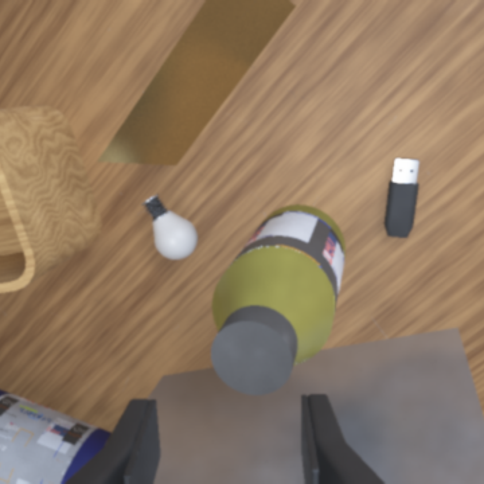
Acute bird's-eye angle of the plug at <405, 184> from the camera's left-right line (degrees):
89
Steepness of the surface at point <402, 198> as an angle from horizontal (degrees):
0
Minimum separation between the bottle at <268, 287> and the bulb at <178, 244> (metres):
0.03
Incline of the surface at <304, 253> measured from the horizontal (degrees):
90
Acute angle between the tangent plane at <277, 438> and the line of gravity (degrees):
0
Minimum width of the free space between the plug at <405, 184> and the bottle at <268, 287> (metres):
0.02
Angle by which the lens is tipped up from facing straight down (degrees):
24
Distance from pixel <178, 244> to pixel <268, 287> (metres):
0.10
